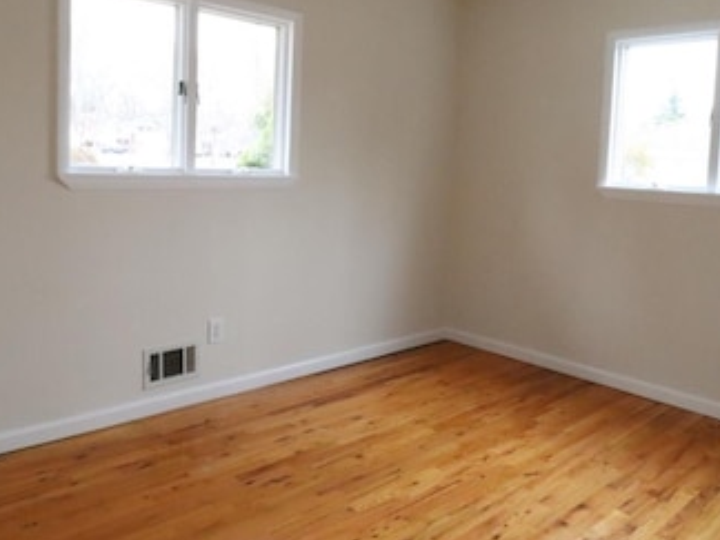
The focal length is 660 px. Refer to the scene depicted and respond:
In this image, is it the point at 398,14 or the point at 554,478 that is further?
the point at 398,14

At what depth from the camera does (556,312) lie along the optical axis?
428 cm

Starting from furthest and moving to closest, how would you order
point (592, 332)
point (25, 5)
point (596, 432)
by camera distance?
point (592, 332)
point (596, 432)
point (25, 5)

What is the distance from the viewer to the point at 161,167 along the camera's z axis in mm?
3280

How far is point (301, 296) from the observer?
13.1 ft

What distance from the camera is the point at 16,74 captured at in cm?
275

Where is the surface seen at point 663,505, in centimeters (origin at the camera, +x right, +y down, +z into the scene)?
(122, 93, 268)

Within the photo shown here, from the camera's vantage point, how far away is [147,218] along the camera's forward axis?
3.25 m

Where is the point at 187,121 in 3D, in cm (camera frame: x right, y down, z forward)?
(-86, -76, 329)

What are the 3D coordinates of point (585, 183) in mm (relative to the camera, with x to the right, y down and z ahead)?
(1408, -546, 4019)

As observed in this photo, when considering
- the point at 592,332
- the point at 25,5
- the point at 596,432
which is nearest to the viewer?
the point at 25,5

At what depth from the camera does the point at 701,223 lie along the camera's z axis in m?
3.55

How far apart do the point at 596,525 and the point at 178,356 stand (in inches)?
83.8

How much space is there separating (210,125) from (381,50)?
1333 millimetres

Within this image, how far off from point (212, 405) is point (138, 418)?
381 mm

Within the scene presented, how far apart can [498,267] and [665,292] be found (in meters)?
1.16

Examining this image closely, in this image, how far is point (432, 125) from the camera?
4.57 m

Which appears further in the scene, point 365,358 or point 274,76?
point 365,358

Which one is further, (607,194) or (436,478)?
(607,194)

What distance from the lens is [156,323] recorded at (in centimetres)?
338

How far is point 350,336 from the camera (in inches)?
171

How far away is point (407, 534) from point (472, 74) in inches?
127

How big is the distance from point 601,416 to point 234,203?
229cm
